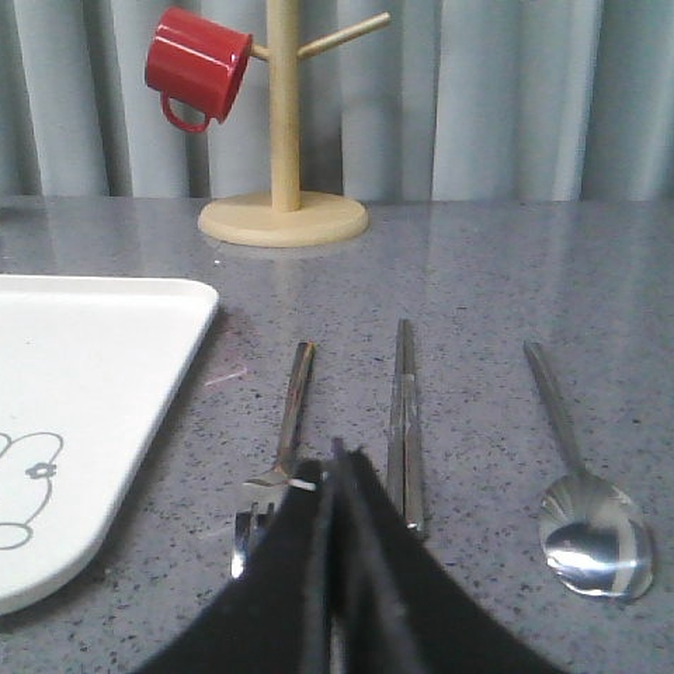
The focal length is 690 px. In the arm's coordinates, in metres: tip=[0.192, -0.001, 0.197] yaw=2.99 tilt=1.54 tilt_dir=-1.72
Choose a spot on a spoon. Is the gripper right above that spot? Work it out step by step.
Spoon: at (583, 497)
Going straight down, the gripper lands: below the picture
Offset right in the picture ~ 0.087 m
Offset up in the picture ~ 0.119 m
Picture right, in the arm's axes = (cos(yaw), sin(yaw)) = (cos(2.99), sin(2.99)) = (-0.989, 0.151)
Picture up, in the arm's axes = (-sin(yaw), cos(yaw)) = (-0.151, -0.989)
Move = offset right * picture right + offset up * picture up = 0.087 * (-0.989, 0.151) + 0.119 * (-0.151, -0.989) = (-0.104, -0.105) m
Target = tip + move = (0.192, -0.001) + (-0.104, -0.105) = (0.088, -0.106) m
Distance to move = sqrt((-0.104)**2 + (-0.105)**2) = 0.148 m
Lined up (within 0.02 m)? 0.148 >= 0.02, so no
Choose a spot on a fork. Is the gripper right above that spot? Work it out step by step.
Fork: at (291, 417)
Going straight down, the gripper lands: below the picture
Offset right in the picture ~ -0.025 m
Offset up in the picture ~ 0.174 m
Picture right, in the arm's axes = (cos(yaw), sin(yaw)) = (cos(2.99), sin(2.99)) = (-0.989, 0.151)
Picture up, in the arm's axes = (-sin(yaw), cos(yaw)) = (-0.151, -0.989)
Move = offset right * picture right + offset up * picture up = -0.025 * (-0.989, 0.151) + 0.174 * (-0.151, -0.989) = (-0.002, -0.176) m
Target = tip + move = (0.192, -0.001) + (-0.002, -0.176) = (0.190, -0.177) m
Distance to move = sqrt((-0.002)**2 + (-0.176)**2) = 0.176 m
Lined up (within 0.02 m)? 0.176 >= 0.02, so no
